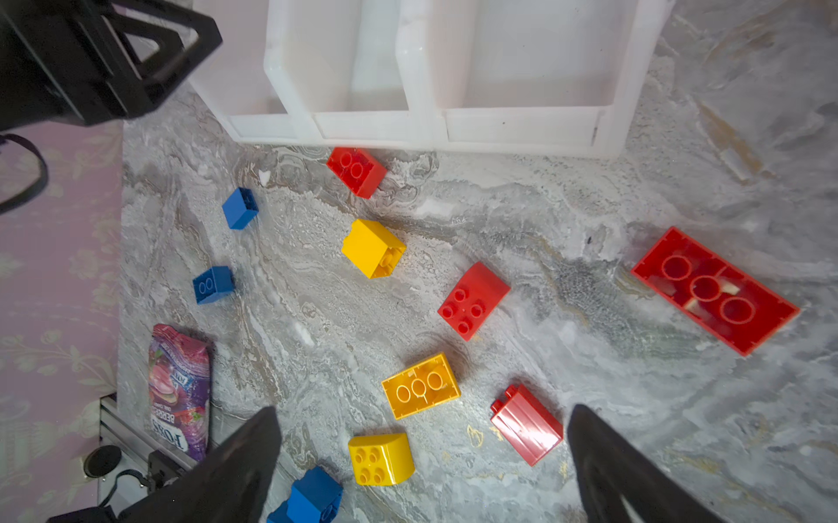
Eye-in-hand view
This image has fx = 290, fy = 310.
[request] Is 'go left' good advice for getting the gripper to the red lego at x=714, y=293, judging by the camera view?
[reply] no
[request] Sliding the camera sideways to get the red lego at x=714, y=293 out of the shot quickest, which way should it move, left or right?
[reply] left
[request] Sorting items by how far they are from the camera, farthest first, does the yellow lego at x=423, y=385 come after the red lego at x=714, y=293?
[reply] no
